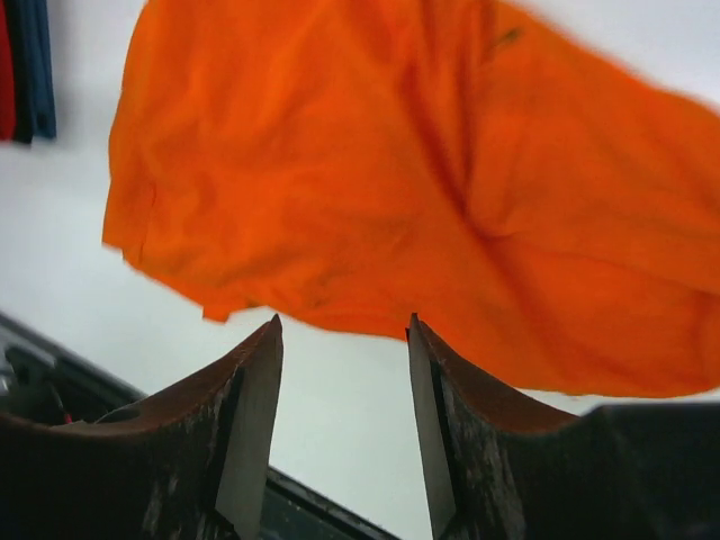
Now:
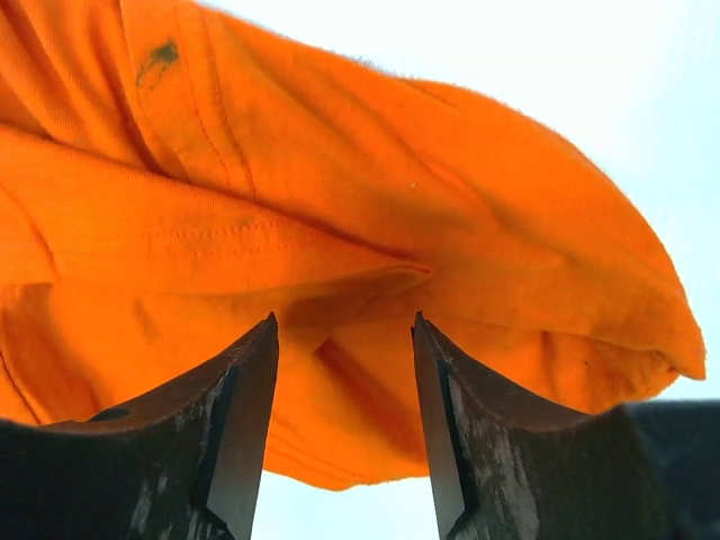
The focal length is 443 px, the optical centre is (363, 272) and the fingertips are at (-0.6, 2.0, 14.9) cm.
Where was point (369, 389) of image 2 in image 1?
[532, 300]
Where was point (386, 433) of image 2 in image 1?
[544, 347]
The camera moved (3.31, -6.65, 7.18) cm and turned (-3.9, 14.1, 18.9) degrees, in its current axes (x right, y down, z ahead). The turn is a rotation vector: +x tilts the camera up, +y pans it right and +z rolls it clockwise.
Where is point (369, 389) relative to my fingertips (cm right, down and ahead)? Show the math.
Match in image 1: (532, 300)
Lens distortion: small
With the camera's turn undone = (532, 300) rotated by (3.9, -14.1, -18.9) degrees = (413, 234)
Shift in y = 234 − 389 = -155 px
Pixels from centre = 234 − 272 = -38 px
Depth = (focal length × move down − pixels from centre × move ahead) / shift = (443 × (-6.65) − (-38) × 7.18) / (-155) = (-2945.95 − (-272.84)) / (-155) = -2673.11 / (-155) = 17.2 cm
Right of the camera = (x − centre x) × depth / focal length = (369 − 363) × 17.2 / 443 = 0.2 cm
Down from the camera = (y − centre y) × depth / focal length = (389 − 272) × 17.2 / 443 = 4.5 cm
From the fingertips = (right, down, depth) − fingertips = (0.2, 4.5, 17.2) − (-0.6, 2.0, 14.9) = (0.8, 2.5, 2.3) cm
Would the fingertips close on that exact spot? no
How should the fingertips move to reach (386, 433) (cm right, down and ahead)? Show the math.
Match in image 1: (544, 347)
Lens distortion: small
With the camera's turn undone = (544, 347) rotated by (3.9, -14.1, -18.9) degrees = (436, 272)
Shift in y = 272 − 433 = -161 px
Pixels from centre = 272 − 272 = 0 px
Depth = (focal length × move down − pixels from centre × move ahead) / shift = (443 × (-6.65) − 0 × 7.18) / (-161) = (-2945.95 − 0) / (-161) = -2945.95 / (-161) = 18.3 cm
Right of the camera = (x − centre x) × depth / focal length = (386 − 363) × 18.3 / 443 = 1.0 cm
Down from the camera = (y − centre y) × depth / focal length = (433 − 272) × 18.3 / 443 = 6.7 cm
From the fingertips = (right, down, depth) − fingertips = (1.0, 6.7, 18.3) − (-0.6, 2.0, 14.9) = (1.6, 4.7, 3.4) cm
Would the fingertips close on that exact spot? no
